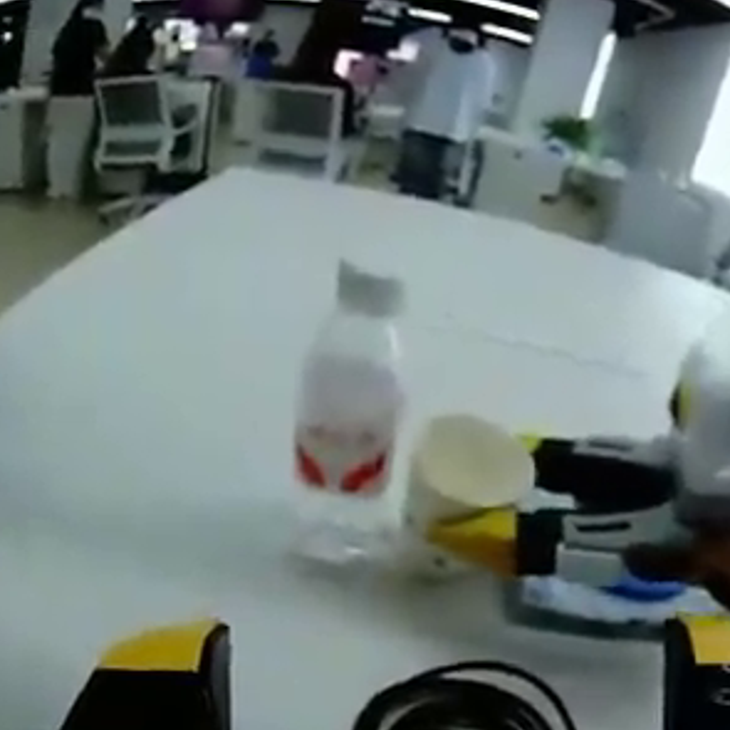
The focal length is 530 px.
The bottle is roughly 5 cm across.
